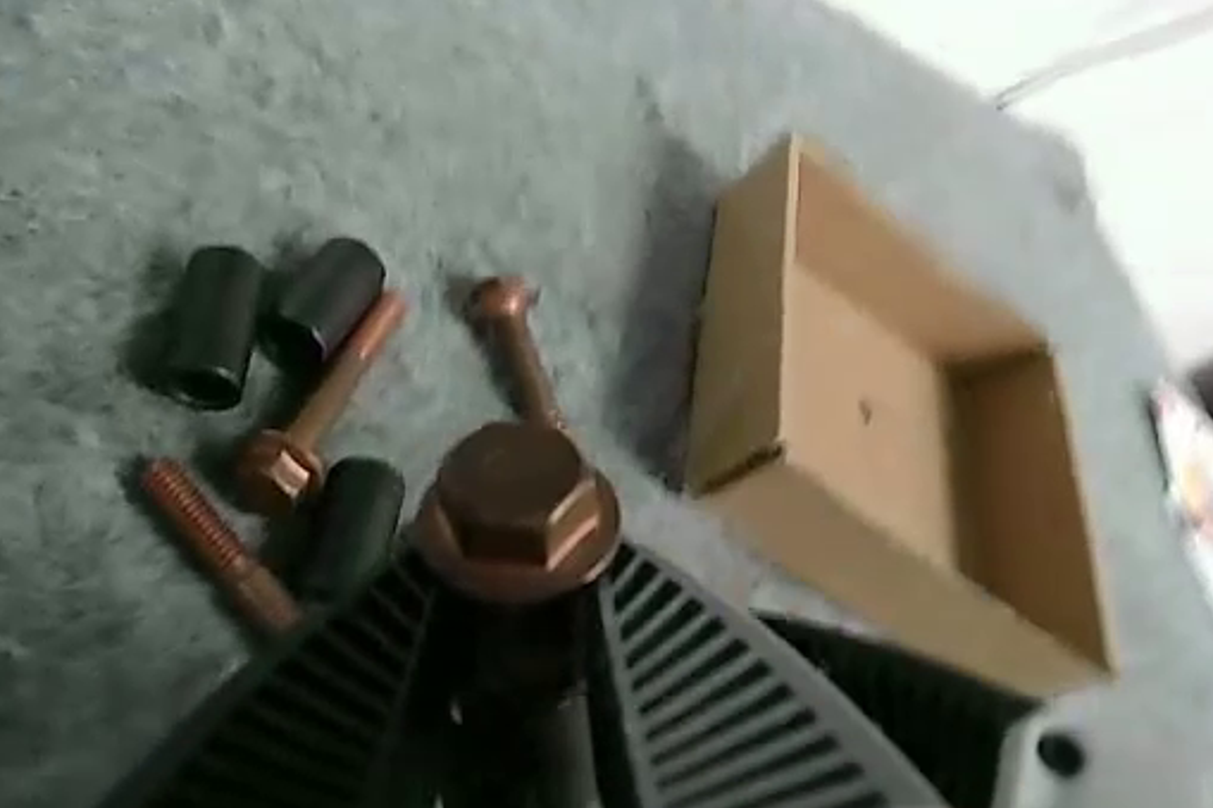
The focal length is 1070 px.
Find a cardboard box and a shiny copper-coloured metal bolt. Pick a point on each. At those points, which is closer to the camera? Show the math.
Cardboard box: pixel (882, 437), depth ~ 38.7 cm
Shiny copper-coloured metal bolt: pixel (280, 463), depth ~ 21.5 cm
Depths: 21.5 < 38.7
Closer: shiny copper-coloured metal bolt
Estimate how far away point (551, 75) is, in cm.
35.8
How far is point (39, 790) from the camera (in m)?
0.174
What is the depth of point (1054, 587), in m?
0.362
